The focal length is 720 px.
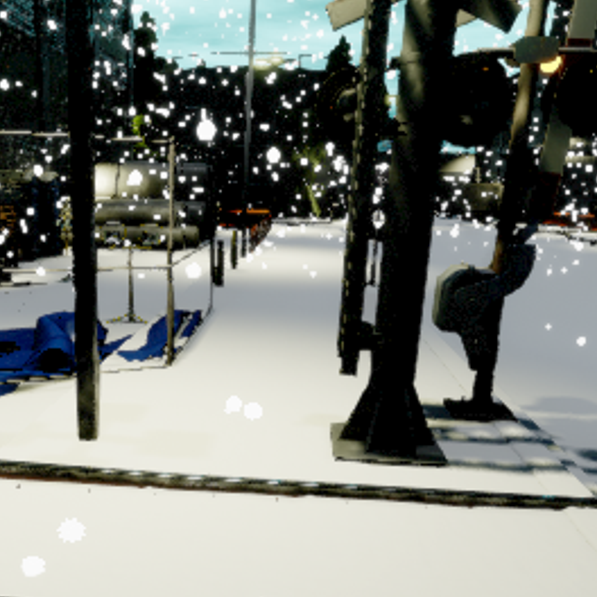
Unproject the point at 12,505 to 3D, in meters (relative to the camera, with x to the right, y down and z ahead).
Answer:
(-2.26, 1.62, 5.28)

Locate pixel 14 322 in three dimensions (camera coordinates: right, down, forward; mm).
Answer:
(-5558, 488, 13653)

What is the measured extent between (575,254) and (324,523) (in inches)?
1447

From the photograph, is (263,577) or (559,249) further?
(559,249)

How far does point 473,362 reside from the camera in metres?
8.72

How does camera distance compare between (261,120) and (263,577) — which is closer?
(263,577)

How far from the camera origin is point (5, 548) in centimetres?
460

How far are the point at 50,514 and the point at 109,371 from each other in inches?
177

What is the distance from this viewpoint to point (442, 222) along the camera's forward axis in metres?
76.3

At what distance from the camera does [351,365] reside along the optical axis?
22.3ft

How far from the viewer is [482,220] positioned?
248ft

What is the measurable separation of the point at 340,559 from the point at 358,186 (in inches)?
127

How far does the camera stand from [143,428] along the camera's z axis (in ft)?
24.2

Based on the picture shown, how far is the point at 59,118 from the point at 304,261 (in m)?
14.4

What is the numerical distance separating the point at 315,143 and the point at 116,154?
26.3m

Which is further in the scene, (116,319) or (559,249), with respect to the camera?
(559,249)

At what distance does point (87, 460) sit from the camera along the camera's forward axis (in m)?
6.38

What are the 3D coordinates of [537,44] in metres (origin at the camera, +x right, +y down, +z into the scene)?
(2.28, -2.41, 8.04)

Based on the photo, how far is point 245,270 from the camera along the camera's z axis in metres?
23.3

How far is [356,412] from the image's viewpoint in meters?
7.27

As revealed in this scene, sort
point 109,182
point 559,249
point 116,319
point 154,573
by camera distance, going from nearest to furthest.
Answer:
point 154,573 < point 116,319 < point 109,182 < point 559,249

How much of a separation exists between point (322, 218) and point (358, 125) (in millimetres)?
61550

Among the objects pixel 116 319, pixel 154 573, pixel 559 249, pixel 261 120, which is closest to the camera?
pixel 154 573
